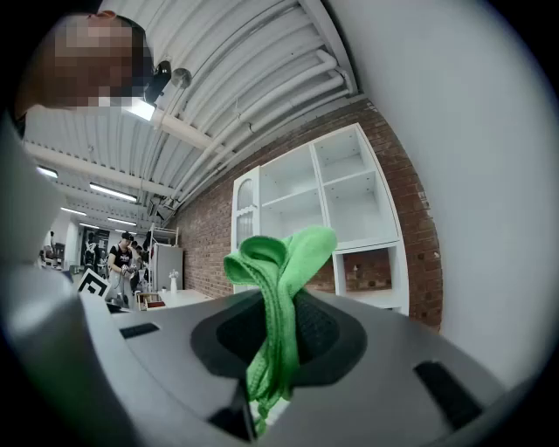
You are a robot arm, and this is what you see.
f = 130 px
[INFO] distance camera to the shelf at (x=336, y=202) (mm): 815
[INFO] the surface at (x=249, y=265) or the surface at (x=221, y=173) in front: surface at (x=249, y=265)
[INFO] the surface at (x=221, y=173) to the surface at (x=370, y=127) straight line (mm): 2107
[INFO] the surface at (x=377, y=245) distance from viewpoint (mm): 462
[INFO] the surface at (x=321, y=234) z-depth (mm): 110
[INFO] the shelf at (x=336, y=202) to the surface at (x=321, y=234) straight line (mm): 789
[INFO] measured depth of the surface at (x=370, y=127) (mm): 817
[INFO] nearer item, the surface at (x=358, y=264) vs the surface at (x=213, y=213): surface at (x=358, y=264)
